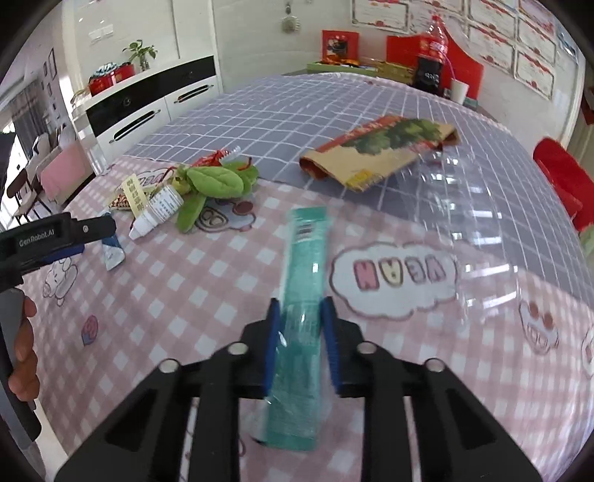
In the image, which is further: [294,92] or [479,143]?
[294,92]

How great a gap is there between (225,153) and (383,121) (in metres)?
0.178

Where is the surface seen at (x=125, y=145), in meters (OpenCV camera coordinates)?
(-0.822, -0.489, 0.767)

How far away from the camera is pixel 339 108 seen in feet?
1.159

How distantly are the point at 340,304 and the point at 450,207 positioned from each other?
5.99 inches

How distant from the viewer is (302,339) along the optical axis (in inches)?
4.44

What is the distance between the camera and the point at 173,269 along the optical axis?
149mm

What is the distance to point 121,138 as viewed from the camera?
2.396 feet

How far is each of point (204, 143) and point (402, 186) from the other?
26.0 centimetres

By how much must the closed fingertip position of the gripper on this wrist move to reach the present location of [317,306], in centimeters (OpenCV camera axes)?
(0.9, -0.4, -0.8)

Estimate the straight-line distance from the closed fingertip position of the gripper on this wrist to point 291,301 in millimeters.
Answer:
9

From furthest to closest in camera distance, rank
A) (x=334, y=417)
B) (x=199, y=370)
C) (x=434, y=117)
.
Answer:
(x=434, y=117)
(x=334, y=417)
(x=199, y=370)

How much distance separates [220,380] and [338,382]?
39 mm

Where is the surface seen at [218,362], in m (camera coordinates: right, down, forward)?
(-0.028, 0.040, 0.068)

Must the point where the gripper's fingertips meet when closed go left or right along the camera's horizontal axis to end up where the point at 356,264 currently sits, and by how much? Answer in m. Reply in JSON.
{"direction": "right", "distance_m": 0.038}

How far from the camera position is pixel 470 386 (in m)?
0.089

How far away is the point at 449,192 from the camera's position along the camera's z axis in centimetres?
19.9

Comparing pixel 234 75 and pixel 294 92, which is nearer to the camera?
pixel 294 92

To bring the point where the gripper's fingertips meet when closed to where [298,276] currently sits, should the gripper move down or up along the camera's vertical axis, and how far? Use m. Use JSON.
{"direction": "up", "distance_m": 0.020}

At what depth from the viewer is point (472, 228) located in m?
0.167

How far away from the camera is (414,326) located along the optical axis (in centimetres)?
11.9

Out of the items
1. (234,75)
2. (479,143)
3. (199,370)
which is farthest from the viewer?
(234,75)

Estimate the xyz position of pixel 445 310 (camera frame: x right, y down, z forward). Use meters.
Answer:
(0.096, 0.041, 0.123)

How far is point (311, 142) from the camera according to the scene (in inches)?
10.21

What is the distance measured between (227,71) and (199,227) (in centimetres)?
146.7

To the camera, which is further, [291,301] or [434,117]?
[434,117]

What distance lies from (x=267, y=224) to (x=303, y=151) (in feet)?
0.392
